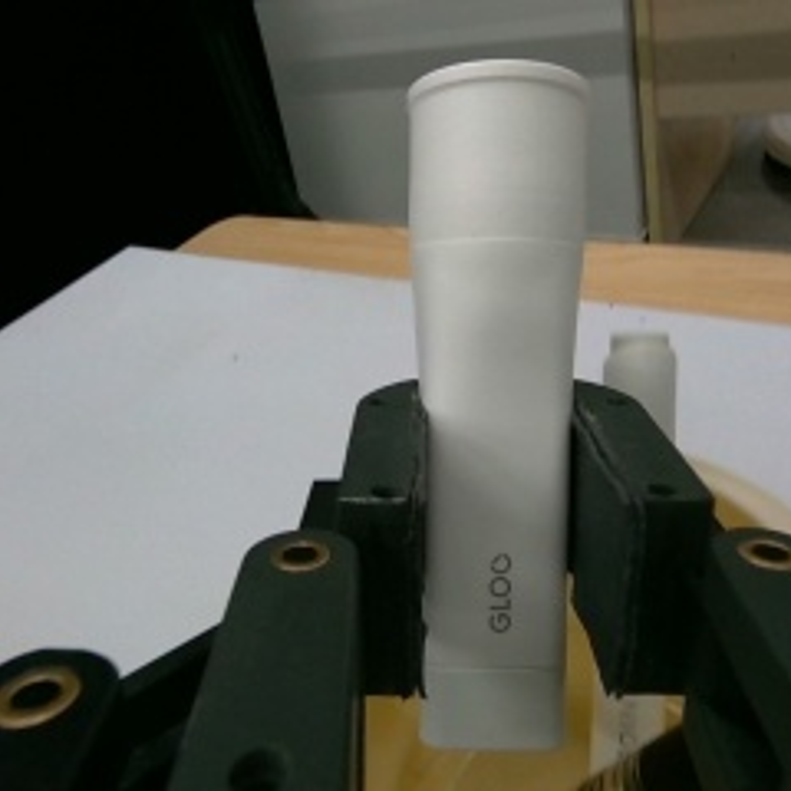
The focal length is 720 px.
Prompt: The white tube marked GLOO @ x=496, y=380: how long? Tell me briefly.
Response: The overall length of the white tube marked GLOO @ x=496, y=380 works out to 8.4 cm.

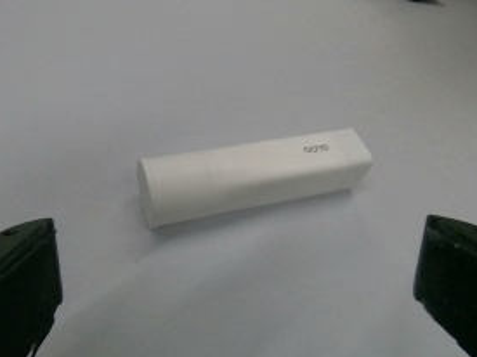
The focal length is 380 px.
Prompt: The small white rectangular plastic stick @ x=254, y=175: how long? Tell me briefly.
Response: The overall length of the small white rectangular plastic stick @ x=254, y=175 works out to 9.0 cm.

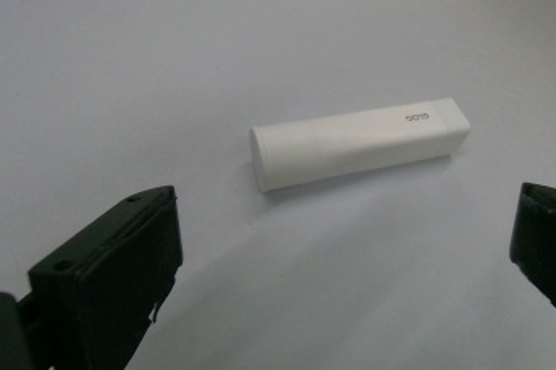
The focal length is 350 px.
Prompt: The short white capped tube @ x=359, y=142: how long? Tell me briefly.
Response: The overall length of the short white capped tube @ x=359, y=142 works out to 9.1 cm.

